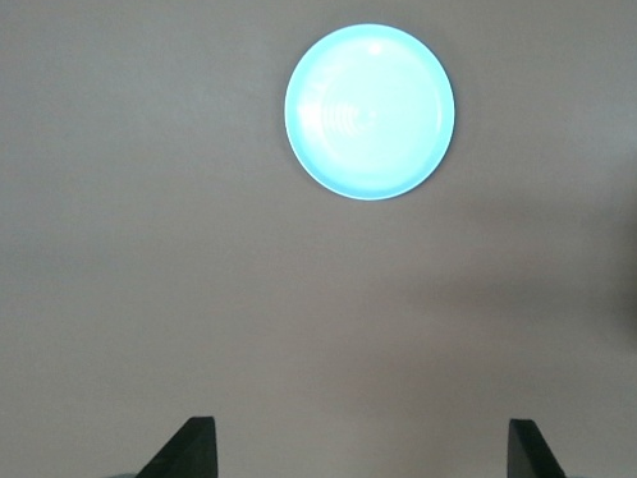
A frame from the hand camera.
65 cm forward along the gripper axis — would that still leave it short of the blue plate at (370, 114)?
nope
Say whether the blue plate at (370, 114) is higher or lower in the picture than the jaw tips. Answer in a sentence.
In the picture, the blue plate at (370, 114) appears higher than the jaw tips.
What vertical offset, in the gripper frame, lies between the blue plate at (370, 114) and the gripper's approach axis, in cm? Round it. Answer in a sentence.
The blue plate at (370, 114) is 19 cm up.
